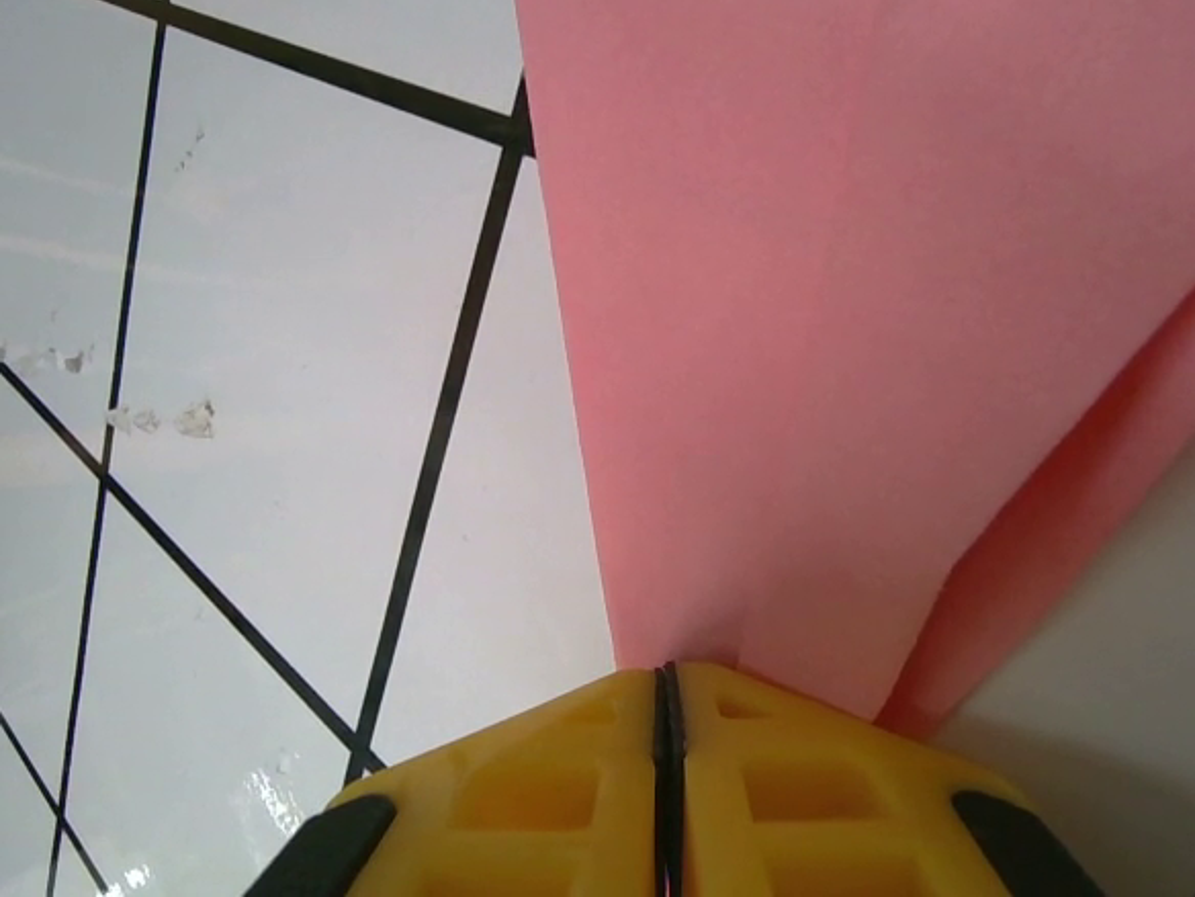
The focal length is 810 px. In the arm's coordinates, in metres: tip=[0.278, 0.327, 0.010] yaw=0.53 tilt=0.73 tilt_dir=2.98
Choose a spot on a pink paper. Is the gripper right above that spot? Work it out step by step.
Pink paper: at (884, 179)
Where the gripper would land: (673, 711)
Error right in the image ≈ 0.027 m
Error up in the image ≈ 0.056 m
Image right, in the arm's axes = (cos(yaw), sin(yaw)) = (cos(0.53), sin(0.53)) = (0.863, 0.506)
Image up, in the arm's axes = (-sin(yaw), cos(yaw)) = (-0.506, 0.863)
Move = error right × image right + error up × image up = 0.027 × (0.863, 0.506) + 0.056 × (-0.506, 0.863) = (-0.005, 0.062) m
New position = tip + move = (0.278, 0.327) + (-0.005, 0.062) = (0.273, 0.389) m
Distance to move = √((-0.005)² + 0.062²) = 0.062 m
Lined up (within 0.02 m)? 0.062 ≥ 0.02, so no
